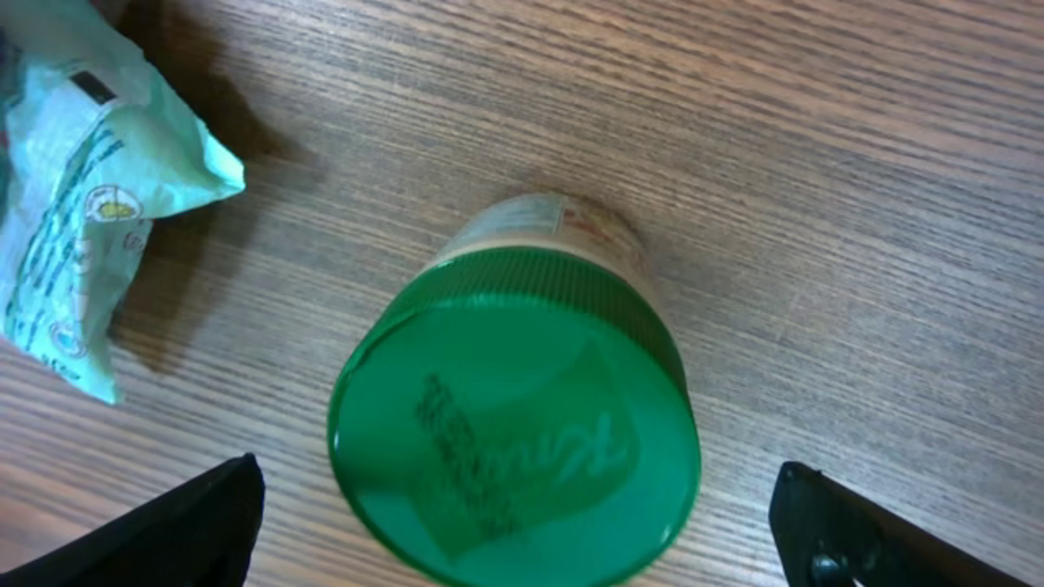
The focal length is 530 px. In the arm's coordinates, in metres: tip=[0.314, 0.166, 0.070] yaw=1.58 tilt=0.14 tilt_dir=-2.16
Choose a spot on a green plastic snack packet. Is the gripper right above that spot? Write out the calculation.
Green plastic snack packet: pixel (115, 162)
Spot straight below the gripper: (515, 486)
Offset right in the picture ≈ -0.109 m
Offset up in the picture ≈ 0.050 m
Picture right, in the arm's axes = (cos(yaw), sin(yaw)) = (cos(1.58), sin(1.58)) = (-0.009, 1.000)
Picture up, in the arm's axes = (-sin(yaw), cos(yaw)) = (-1.000, -0.009)
Move = offset right · picture right + offset up · picture up = -0.109 · (-0.009, 1.000) + 0.050 · (-1.000, -0.009) = (-0.049, -0.109) m
Goal = tip + move = (0.314, 0.166) + (-0.049, -0.109) = (0.265, 0.057) m
Distance to move = √((-0.049)² + (-0.109)²) = 0.120 m
Lined up (within 0.02 m)? 0.120 ≥ 0.02, so no
